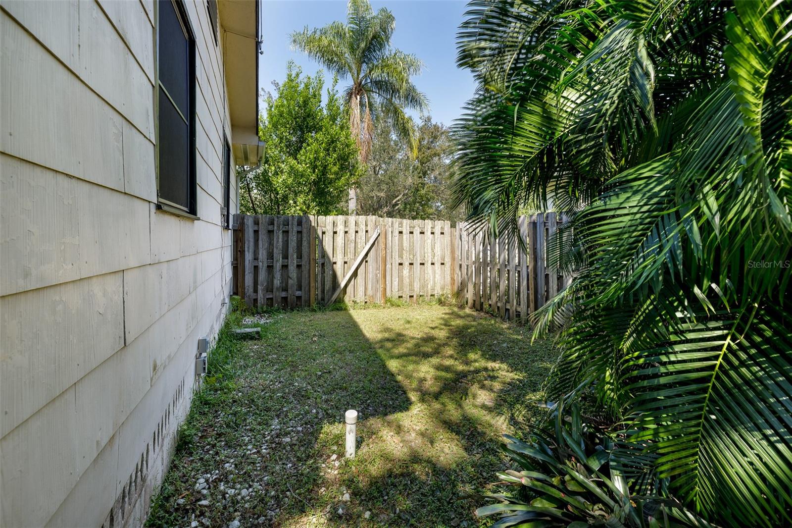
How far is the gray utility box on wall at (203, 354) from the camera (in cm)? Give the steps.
Edge pixels: (203, 337), (200, 376)
Real span ≈ 32.3 cm
Apparent span = √((203 − 200)² + (376 − 337)²) = 39 px
Focal length ≈ 370 px
Distance = focal length × real span / apparent span = 370 × 32.3 / 39 = 306.4 cm
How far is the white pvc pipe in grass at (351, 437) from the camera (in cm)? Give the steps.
Edge pixels: (351, 409), (351, 458)
Real span ≈ 30.5 cm
Apparent span = 458 − 409 = 49 px
Distance = focal length × real span / apparent span = 370 × 30.5 / 49 = 230.3 cm
